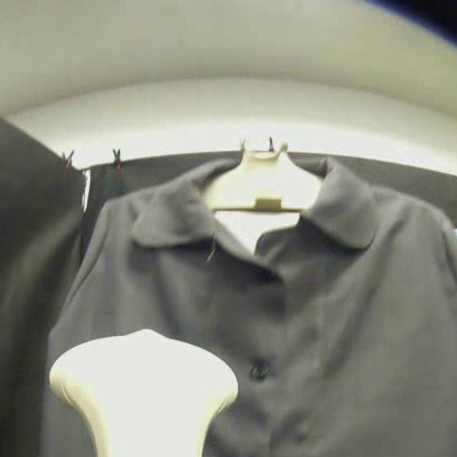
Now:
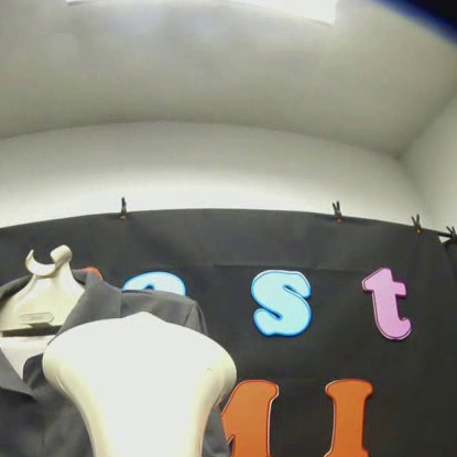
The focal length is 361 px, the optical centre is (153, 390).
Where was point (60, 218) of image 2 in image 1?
[198, 152]
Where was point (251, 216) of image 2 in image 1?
[406, 168]
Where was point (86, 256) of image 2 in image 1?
hidden
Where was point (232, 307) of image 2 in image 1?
hidden
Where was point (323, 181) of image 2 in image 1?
out of view
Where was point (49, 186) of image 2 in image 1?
[186, 123]
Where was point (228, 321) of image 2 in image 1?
hidden
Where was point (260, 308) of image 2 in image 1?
hidden
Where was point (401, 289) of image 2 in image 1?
out of view
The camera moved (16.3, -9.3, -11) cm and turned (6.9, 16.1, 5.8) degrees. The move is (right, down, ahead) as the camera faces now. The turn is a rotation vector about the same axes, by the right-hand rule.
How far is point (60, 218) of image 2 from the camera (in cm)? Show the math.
Match in image 1: (198, 152)
Lens distortion: too large to triangulate
Depth by eye ≈ 132.8 cm
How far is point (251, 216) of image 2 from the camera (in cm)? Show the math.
Match in image 1: (406, 168)
Lens distortion: too large to triangulate
Depth by eye ≈ 120.9 cm
